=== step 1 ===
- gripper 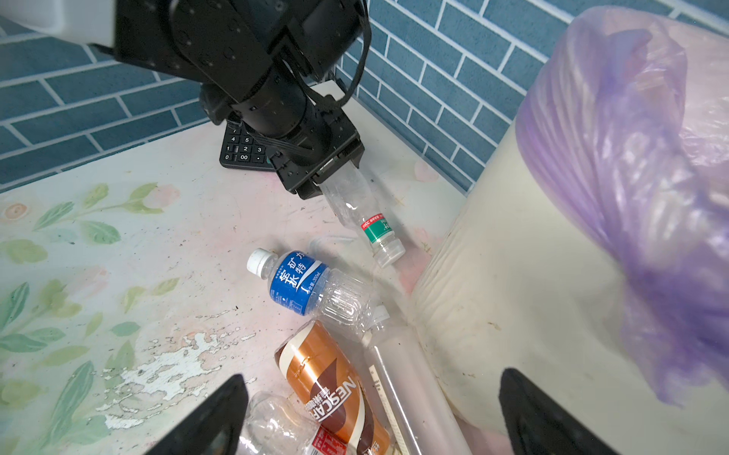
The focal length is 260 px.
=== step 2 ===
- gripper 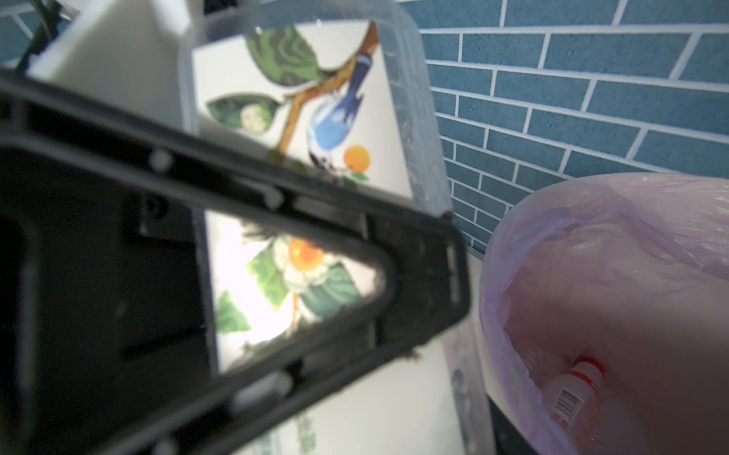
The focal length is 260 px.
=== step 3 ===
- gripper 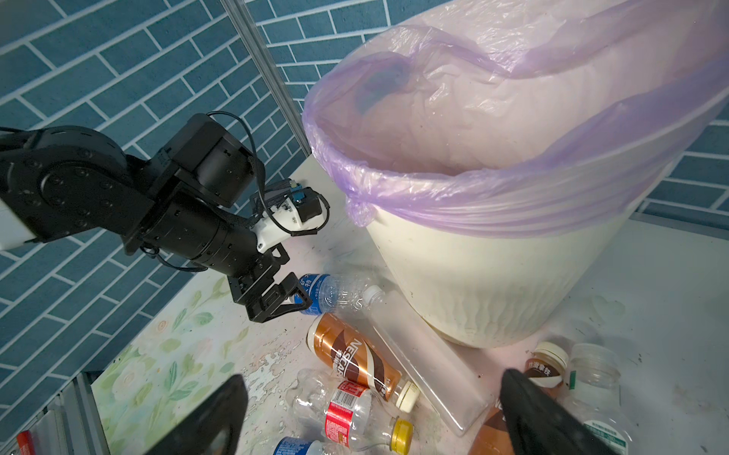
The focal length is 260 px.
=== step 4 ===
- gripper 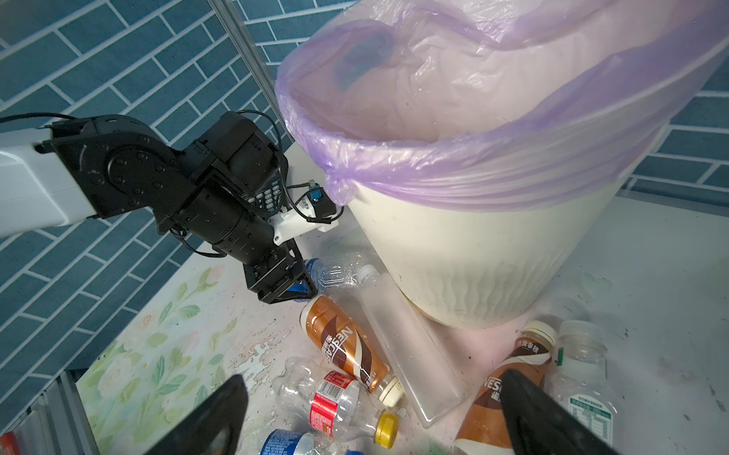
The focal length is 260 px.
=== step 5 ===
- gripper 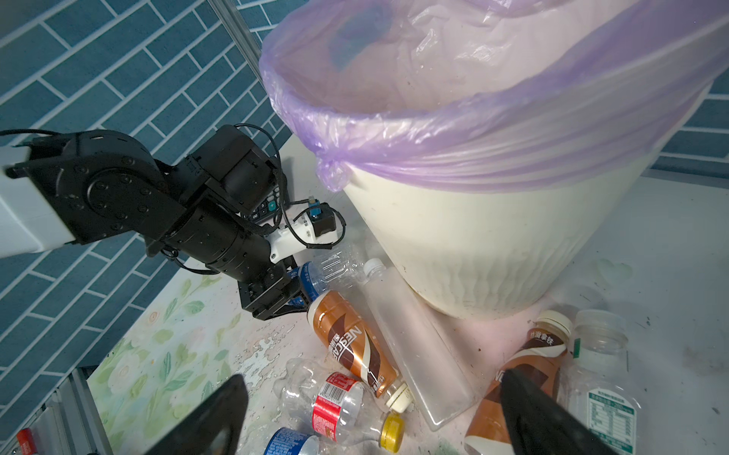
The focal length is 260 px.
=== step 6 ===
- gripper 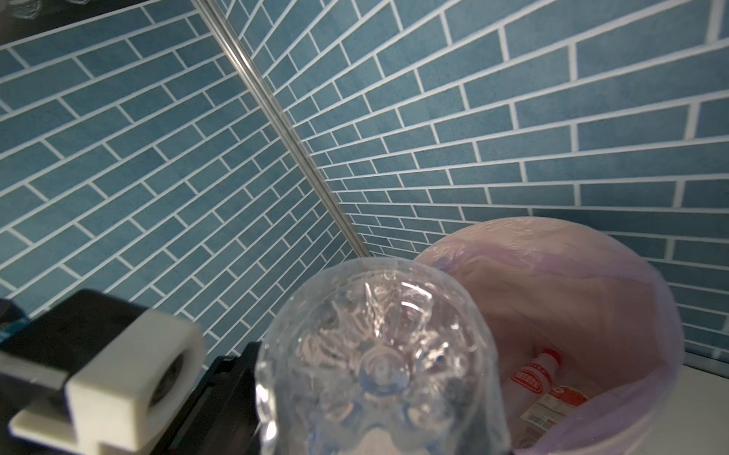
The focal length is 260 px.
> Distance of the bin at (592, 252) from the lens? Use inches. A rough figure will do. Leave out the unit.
11
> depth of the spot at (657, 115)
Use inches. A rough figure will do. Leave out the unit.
10
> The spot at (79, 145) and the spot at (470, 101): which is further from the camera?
spot at (79, 145)
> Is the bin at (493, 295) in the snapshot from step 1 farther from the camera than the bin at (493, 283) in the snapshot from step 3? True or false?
false
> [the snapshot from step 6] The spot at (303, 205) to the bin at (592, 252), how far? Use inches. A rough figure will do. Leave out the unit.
27
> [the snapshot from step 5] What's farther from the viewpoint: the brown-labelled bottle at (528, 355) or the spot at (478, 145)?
brown-labelled bottle at (528, 355)
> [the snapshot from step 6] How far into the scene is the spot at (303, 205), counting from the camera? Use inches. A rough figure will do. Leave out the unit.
31
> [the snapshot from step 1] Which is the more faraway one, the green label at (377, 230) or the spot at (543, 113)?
green label at (377, 230)
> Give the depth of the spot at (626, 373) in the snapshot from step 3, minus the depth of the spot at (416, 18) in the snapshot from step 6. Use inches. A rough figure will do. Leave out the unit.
-2
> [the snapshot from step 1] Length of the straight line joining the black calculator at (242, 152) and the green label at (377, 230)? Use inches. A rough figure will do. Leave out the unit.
11
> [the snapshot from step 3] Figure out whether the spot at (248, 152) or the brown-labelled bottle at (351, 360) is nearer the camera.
spot at (248, 152)
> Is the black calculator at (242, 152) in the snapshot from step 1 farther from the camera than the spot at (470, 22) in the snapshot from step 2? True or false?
true
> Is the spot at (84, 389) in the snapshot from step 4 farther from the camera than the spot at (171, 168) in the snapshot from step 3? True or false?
true
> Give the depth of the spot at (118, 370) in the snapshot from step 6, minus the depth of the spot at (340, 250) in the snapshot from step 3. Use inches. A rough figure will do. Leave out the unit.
-17
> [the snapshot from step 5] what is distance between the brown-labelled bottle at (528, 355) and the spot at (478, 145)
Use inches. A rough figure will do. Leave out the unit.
10
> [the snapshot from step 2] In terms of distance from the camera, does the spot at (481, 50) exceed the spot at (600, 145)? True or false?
true
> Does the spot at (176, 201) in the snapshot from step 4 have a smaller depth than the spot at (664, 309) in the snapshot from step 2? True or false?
true
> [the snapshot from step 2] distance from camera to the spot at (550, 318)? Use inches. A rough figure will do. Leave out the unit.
14
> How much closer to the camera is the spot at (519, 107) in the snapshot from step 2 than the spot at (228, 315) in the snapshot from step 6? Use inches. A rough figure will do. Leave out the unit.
12
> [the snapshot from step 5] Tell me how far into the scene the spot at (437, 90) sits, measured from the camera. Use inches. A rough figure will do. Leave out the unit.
13
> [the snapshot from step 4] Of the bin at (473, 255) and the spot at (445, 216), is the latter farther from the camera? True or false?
false
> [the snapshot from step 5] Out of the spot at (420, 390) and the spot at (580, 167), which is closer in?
spot at (580, 167)
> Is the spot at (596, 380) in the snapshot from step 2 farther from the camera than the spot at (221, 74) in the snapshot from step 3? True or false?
false
